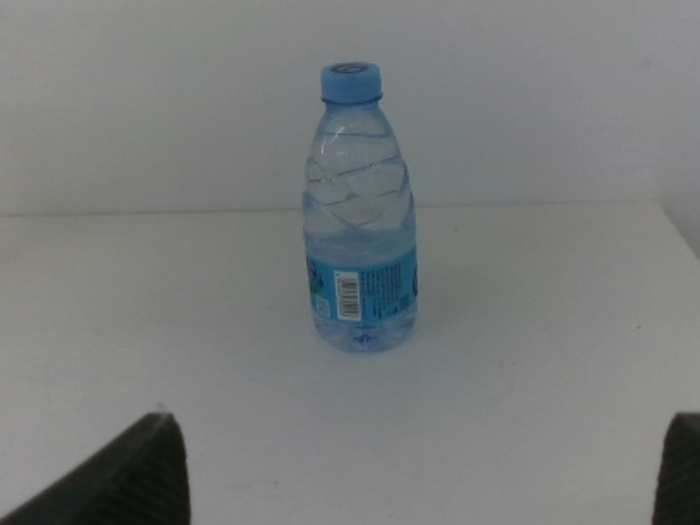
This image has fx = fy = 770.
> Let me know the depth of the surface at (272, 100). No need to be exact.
Approximately 0.63 m.
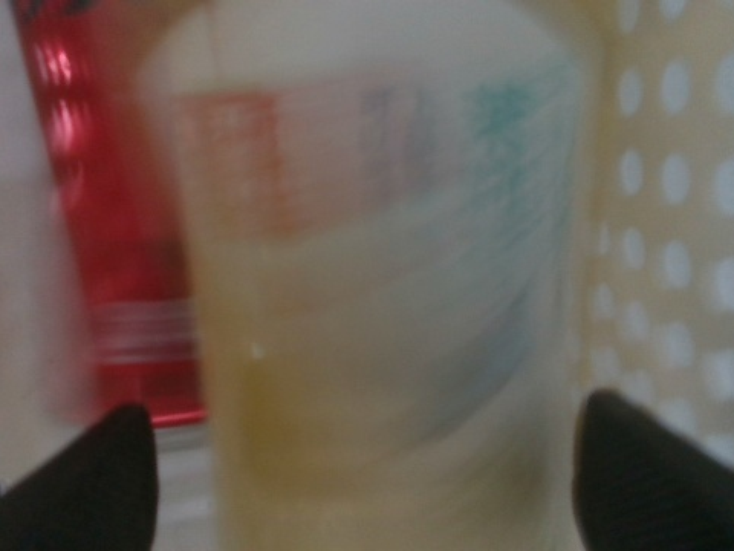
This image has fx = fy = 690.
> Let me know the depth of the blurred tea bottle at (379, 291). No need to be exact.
Approximately 0.20 m.
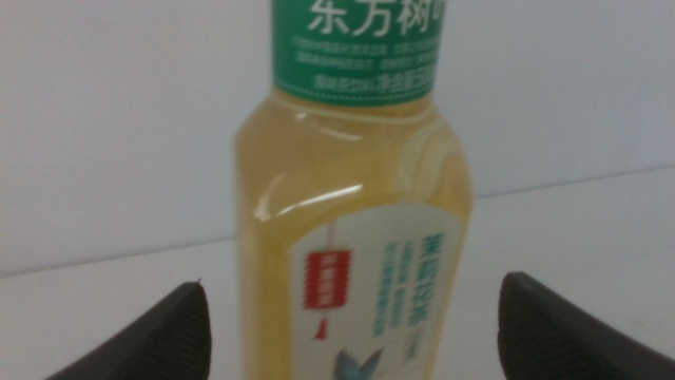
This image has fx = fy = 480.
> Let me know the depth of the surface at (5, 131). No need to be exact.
Approximately 0.23 m.
